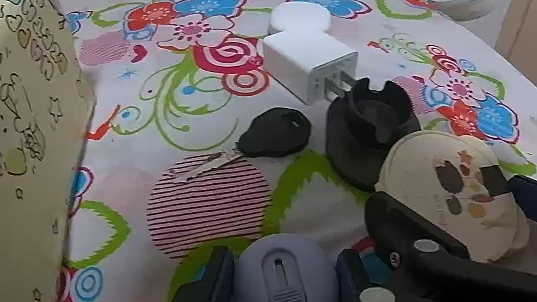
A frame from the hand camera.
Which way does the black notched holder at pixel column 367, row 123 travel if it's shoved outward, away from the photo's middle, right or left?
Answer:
Right
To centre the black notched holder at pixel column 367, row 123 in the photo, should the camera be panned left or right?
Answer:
Right
